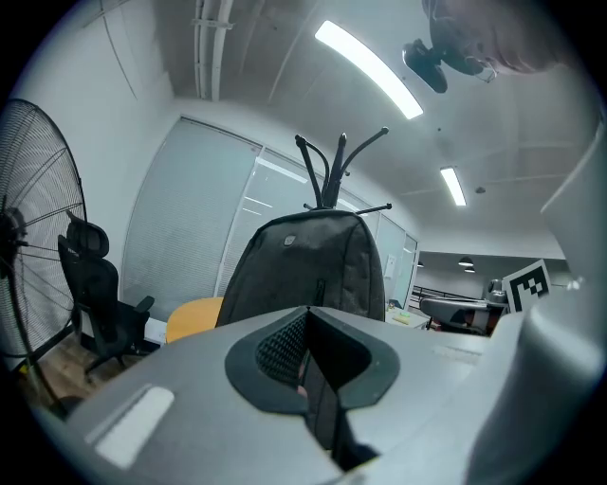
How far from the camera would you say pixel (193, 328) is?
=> 56.0cm
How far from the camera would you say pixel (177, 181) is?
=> 105.6cm
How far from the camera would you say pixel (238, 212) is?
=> 134.3cm
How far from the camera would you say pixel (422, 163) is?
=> 187.8cm
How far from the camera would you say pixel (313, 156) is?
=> 171.1cm
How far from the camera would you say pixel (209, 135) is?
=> 114.6cm
